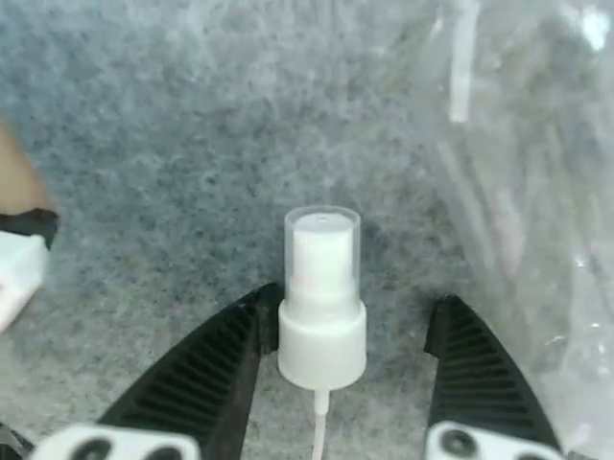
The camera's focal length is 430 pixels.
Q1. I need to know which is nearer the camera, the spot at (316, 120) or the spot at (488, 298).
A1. The spot at (316, 120).

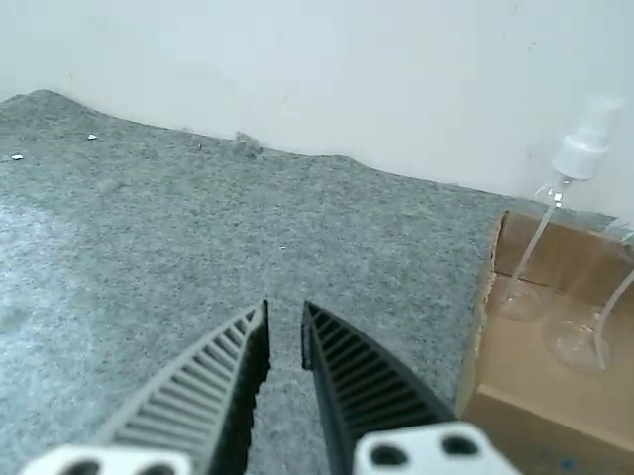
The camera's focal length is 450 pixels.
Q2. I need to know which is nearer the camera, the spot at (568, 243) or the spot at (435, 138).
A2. The spot at (568, 243).

